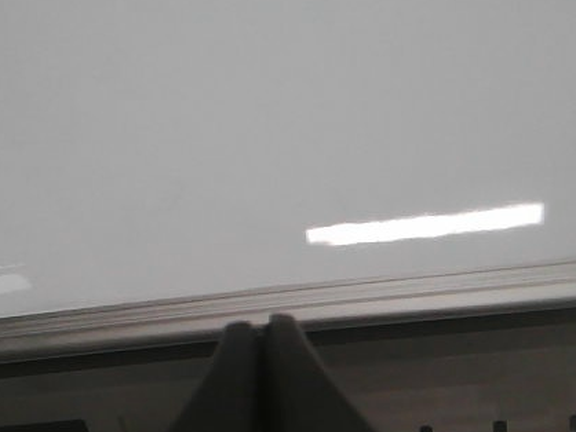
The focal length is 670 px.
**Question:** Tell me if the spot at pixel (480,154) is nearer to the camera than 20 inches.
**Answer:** Yes.

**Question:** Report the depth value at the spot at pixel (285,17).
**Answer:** That's 12.7 inches.

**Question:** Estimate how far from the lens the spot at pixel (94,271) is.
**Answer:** It's about 12.9 inches away.

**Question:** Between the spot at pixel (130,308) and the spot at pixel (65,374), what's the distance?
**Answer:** It's about 2.1 inches.

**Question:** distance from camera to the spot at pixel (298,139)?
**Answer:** The spot at pixel (298,139) sits about 12.6 inches away.

